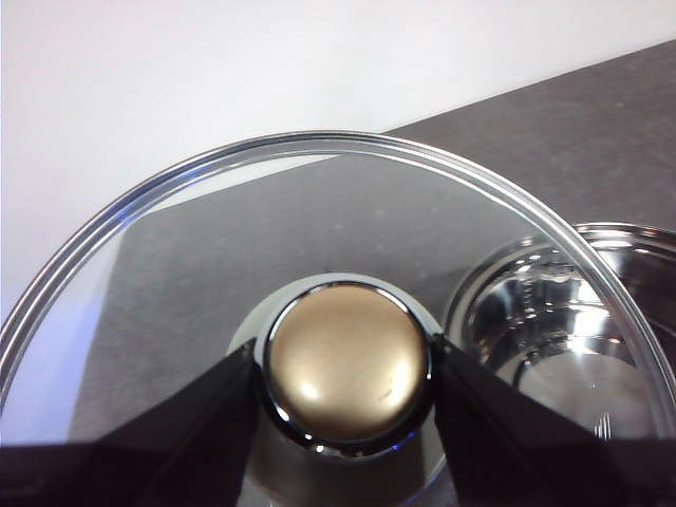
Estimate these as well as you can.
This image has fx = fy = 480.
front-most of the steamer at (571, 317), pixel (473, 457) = pixel (473, 457)
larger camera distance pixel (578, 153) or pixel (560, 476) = pixel (578, 153)
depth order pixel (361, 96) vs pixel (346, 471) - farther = pixel (361, 96)
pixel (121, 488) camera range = 0.063 m
